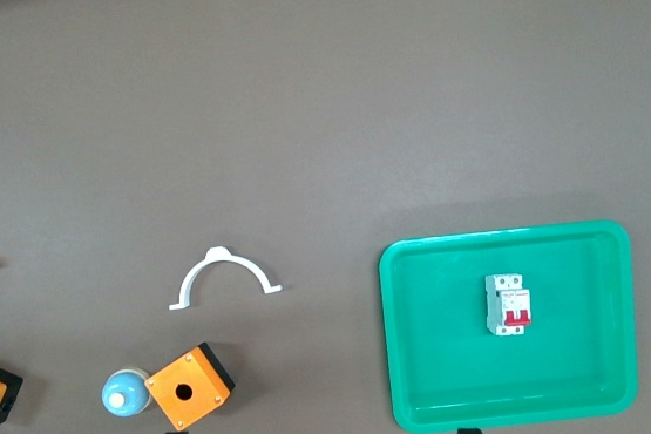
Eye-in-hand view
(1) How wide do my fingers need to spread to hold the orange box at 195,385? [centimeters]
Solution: 8.7 centimetres
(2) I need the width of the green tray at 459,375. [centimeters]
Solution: About 33.0 centimetres.
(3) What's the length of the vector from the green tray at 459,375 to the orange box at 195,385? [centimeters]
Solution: approx 34.9 centimetres
